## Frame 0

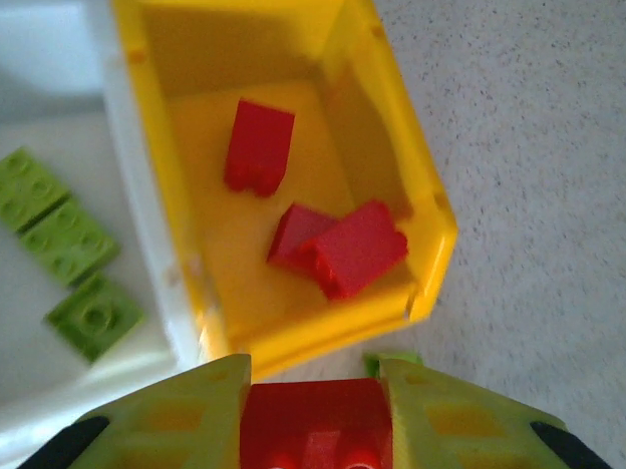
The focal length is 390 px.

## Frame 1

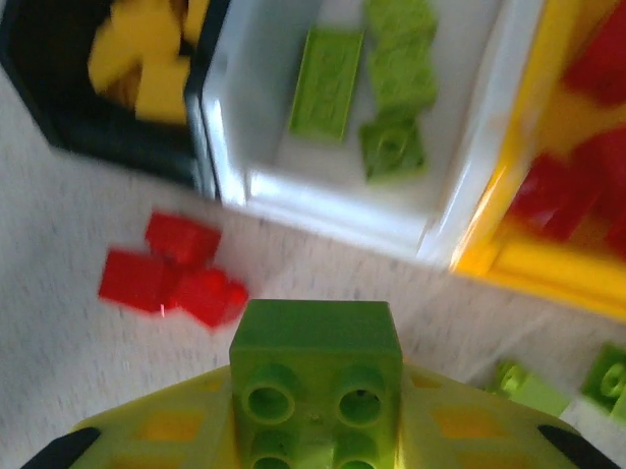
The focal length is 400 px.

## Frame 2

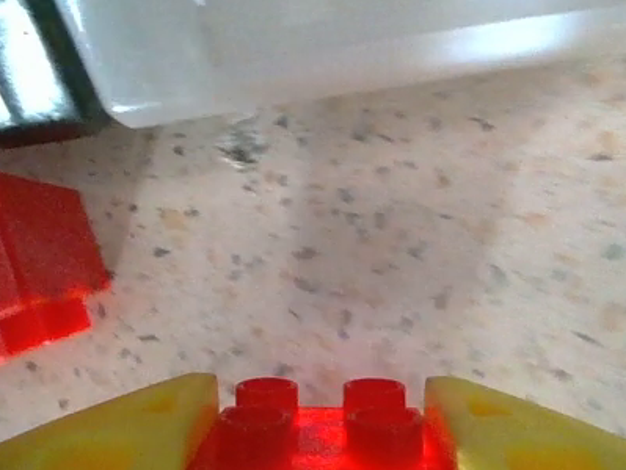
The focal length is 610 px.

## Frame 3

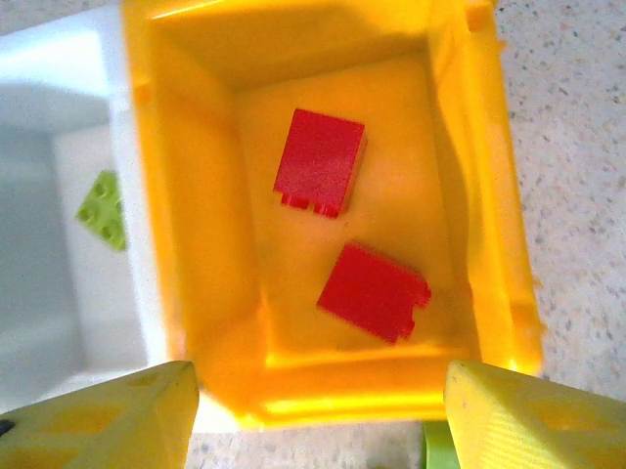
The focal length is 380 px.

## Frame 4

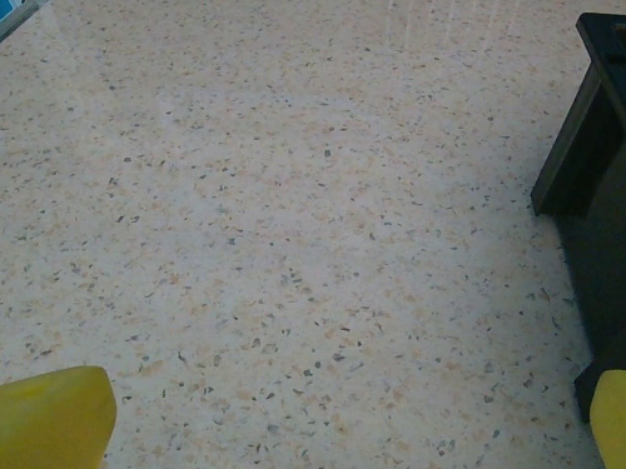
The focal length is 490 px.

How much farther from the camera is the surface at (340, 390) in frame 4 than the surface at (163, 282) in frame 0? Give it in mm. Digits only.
26
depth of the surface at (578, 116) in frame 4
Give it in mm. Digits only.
177
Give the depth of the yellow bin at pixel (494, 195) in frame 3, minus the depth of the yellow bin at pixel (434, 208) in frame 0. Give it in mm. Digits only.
-64
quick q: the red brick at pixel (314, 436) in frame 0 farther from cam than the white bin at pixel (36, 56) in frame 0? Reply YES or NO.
NO
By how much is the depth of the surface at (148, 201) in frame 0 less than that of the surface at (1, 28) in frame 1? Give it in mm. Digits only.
49
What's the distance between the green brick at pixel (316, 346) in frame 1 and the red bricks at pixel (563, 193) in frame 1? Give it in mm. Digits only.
162
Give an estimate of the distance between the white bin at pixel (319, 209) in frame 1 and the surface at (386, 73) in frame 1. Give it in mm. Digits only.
82
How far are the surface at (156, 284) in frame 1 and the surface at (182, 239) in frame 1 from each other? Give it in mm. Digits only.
29
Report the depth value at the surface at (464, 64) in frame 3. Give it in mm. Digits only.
116
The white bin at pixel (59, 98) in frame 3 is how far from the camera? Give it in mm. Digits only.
181
